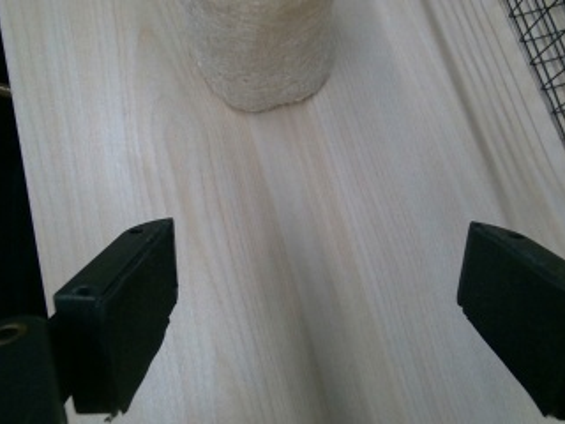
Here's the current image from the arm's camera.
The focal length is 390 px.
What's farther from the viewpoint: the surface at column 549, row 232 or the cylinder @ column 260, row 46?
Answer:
the surface at column 549, row 232
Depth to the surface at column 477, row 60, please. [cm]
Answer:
approx. 18.5 cm
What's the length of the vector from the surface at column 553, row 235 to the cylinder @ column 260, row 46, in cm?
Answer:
approx. 14.9 cm
